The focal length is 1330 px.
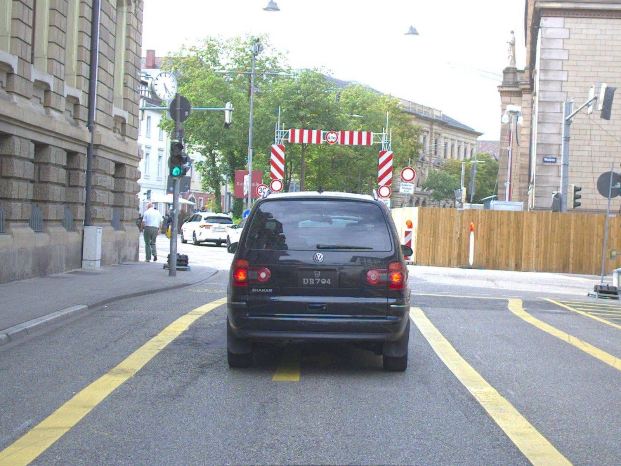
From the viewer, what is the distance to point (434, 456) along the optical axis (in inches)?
338

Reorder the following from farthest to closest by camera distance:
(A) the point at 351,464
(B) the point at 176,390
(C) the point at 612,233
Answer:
1. (C) the point at 612,233
2. (B) the point at 176,390
3. (A) the point at 351,464

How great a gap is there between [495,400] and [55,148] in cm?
1805

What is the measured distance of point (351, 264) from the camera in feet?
39.3

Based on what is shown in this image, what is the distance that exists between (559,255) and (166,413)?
3506 cm

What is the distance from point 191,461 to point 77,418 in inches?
77.2

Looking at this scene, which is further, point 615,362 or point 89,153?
point 89,153

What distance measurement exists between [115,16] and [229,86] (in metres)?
45.2

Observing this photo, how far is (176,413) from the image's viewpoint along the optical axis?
10095 mm

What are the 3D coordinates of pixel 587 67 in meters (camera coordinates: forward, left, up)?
(48.84, -10.21, 6.05)

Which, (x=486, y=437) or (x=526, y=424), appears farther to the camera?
(x=526, y=424)

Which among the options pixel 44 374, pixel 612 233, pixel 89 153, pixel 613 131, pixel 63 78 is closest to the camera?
pixel 44 374

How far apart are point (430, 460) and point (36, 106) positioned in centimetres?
1795

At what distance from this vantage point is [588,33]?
48.8 meters

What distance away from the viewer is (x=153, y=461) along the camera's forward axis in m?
8.18

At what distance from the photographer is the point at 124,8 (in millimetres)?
33581

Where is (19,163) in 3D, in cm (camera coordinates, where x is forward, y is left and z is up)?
(2439, 534, 126)

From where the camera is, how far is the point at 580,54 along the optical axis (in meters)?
48.8

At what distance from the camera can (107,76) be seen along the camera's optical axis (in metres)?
32.0

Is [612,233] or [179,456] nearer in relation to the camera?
[179,456]

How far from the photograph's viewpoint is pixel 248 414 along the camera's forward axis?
400 inches

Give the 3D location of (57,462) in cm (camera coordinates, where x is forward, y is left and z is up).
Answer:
(815, 155, -139)

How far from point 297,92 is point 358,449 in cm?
7158
